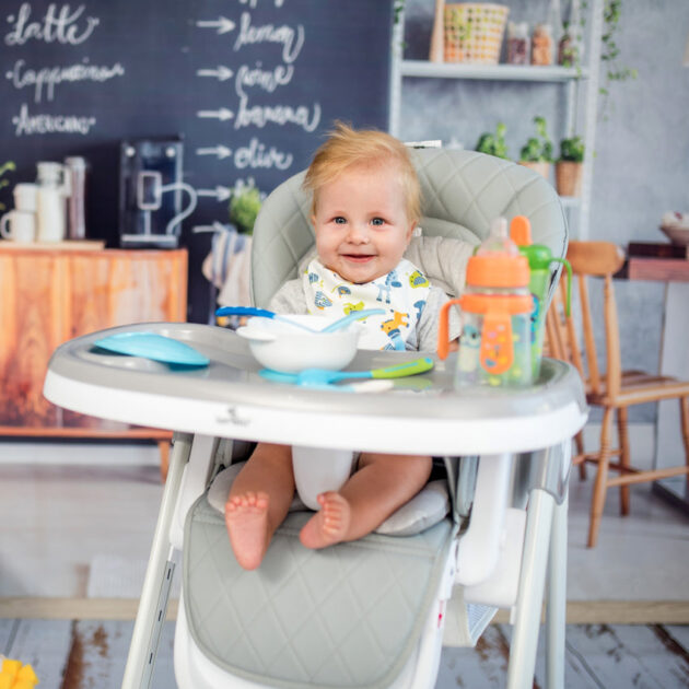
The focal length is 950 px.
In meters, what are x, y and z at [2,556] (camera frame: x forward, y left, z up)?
(2.50, 0.90, -0.56)

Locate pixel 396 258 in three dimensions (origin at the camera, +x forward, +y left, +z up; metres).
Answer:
(1.56, -0.09, 0.14)

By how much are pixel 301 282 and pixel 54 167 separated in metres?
1.87

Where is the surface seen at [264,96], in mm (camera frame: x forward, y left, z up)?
(3350, 285, 877)

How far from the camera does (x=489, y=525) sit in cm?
122

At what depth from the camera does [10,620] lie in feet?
7.04

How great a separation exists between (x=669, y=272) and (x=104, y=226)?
1.92 m

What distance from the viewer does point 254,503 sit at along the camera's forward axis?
1.15m

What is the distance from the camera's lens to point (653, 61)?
3646 mm

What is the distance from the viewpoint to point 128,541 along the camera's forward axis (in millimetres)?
2637

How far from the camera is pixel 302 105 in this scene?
336cm

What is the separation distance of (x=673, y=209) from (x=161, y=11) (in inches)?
82.0

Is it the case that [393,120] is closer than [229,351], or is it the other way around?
[229,351]

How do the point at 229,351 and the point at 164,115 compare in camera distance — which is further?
the point at 164,115

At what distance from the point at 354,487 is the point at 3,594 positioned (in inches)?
55.0

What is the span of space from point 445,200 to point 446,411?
2.54ft

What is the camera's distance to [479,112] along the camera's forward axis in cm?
362

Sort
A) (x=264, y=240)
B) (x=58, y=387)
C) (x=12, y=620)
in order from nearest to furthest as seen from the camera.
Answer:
(x=58, y=387)
(x=264, y=240)
(x=12, y=620)

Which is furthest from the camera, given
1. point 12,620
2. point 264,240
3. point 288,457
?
point 12,620

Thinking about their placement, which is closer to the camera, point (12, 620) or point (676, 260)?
point (12, 620)

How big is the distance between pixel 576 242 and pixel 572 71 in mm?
939

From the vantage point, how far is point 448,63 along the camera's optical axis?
11.1 feet

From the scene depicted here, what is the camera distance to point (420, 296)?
5.21 feet
